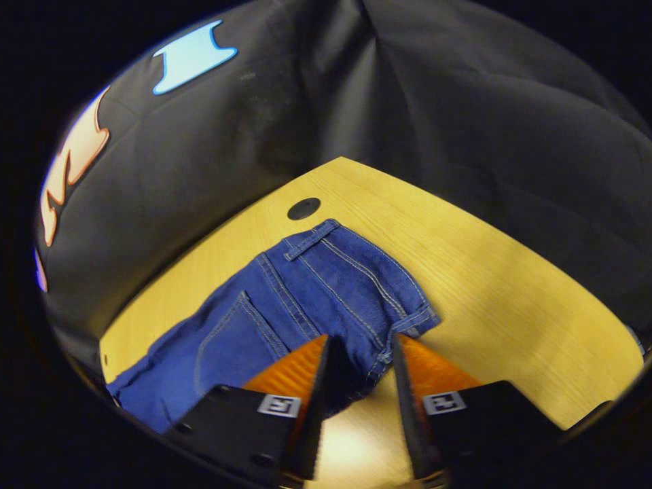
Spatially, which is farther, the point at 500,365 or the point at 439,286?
the point at 439,286

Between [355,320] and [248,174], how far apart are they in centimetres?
36.5

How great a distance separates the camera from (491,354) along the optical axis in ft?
0.35

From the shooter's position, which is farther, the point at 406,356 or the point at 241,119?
the point at 241,119

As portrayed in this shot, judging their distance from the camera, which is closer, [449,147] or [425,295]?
[425,295]

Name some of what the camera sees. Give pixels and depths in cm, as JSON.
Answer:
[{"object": "back pocket", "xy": [232, 339], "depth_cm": 18.3}, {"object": "table", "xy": [504, 284], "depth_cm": 14.4}, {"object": "jeans", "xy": [308, 299], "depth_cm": 19.2}, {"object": "waist", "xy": [361, 272], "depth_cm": 19.4}]

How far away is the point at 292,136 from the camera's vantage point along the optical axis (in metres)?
0.39

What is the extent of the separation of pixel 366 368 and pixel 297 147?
443 millimetres

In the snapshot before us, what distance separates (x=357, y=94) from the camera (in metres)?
0.38

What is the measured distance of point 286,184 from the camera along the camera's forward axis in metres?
0.43

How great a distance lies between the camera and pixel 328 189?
0.36m

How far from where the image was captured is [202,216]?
373 millimetres

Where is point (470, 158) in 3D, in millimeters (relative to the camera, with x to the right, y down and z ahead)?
(364, -263, 432)

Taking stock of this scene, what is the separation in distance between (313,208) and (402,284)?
20.4cm

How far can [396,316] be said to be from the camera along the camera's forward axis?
0.15 metres

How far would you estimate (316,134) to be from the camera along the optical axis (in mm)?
414

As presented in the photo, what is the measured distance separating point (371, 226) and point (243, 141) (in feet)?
0.99

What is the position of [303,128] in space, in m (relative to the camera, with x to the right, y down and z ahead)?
(-0.056, -0.272, 0.391)
